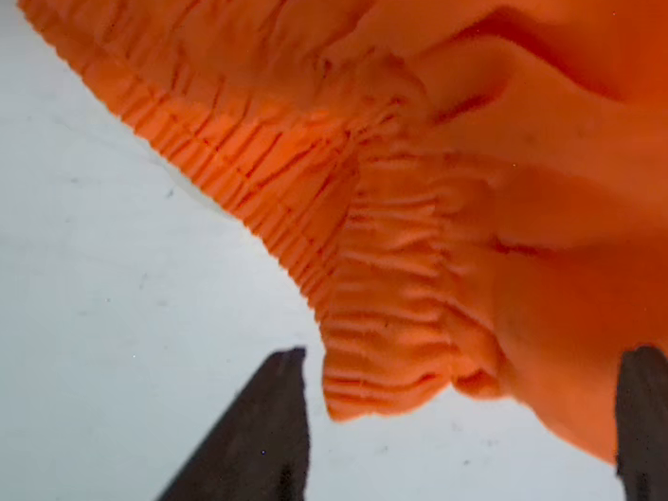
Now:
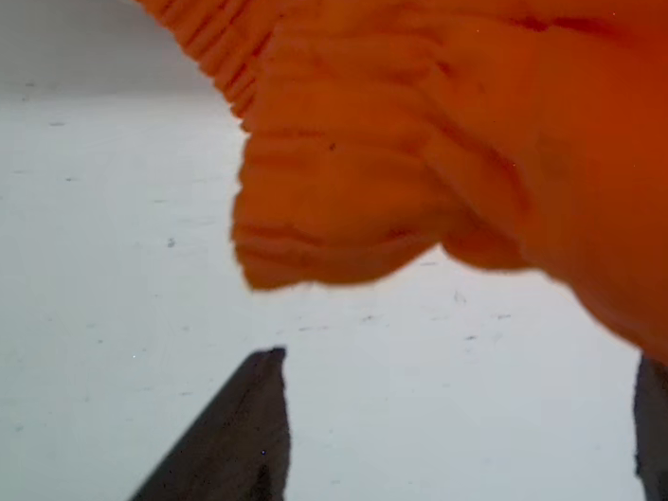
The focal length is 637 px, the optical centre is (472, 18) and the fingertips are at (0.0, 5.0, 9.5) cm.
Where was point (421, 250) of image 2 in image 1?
[440, 388]
